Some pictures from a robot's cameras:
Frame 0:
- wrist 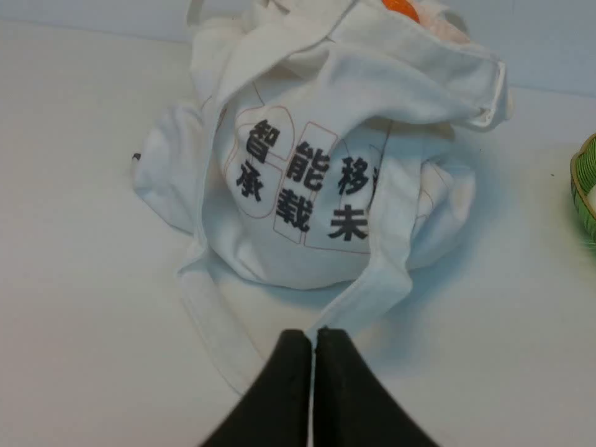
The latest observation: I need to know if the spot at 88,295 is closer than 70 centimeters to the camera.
Yes
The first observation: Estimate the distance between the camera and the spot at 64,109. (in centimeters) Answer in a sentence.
The spot at 64,109 lies at roughly 42.6 centimeters from the camera.
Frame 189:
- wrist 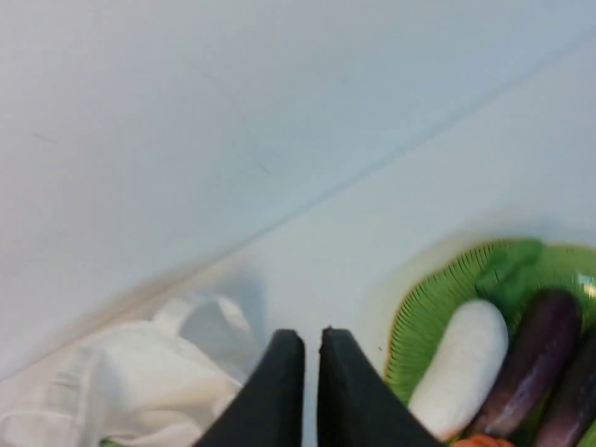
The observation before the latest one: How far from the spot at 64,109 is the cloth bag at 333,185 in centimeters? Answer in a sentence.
Measured in 3D, the distance from the cloth bag at 333,185 to the spot at 64,109 is 26.5 centimeters.
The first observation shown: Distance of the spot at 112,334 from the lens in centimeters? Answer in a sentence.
From the lens, the spot at 112,334 is about 28.2 centimeters away.
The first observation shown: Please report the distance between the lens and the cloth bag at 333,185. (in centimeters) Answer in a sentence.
The cloth bag at 333,185 sits 25.7 centimeters from the camera.
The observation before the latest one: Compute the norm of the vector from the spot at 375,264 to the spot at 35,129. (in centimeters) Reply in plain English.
Straight-line distance, the spot at 375,264 to the spot at 35,129: 27.9 centimeters.
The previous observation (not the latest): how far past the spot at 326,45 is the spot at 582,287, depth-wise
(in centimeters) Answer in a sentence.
The spot at 582,287 is more remote from the camera than the spot at 326,45 by 10.9 centimeters.
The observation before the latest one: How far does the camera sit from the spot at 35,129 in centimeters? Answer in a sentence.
The spot at 35,129 appears at a camera distance of 40.1 centimeters.
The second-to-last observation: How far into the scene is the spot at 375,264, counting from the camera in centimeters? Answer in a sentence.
The spot at 375,264 appears at a camera distance of 25.4 centimeters.
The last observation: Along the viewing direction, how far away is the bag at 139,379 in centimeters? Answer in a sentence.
Seen from the camera, the bag at 139,379 lies at a depth of 46.8 centimeters.
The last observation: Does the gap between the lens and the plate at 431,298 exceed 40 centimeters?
Yes
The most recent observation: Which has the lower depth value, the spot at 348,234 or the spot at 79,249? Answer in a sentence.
Of the spot at 348,234 and the spot at 79,249, the shallower in depth is the spot at 79,249.
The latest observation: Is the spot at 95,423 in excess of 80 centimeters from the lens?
No
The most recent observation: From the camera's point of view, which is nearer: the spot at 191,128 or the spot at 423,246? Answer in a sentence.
Between the spot at 423,246 and the spot at 191,128, the nearer to the camera turns out to be the spot at 191,128.
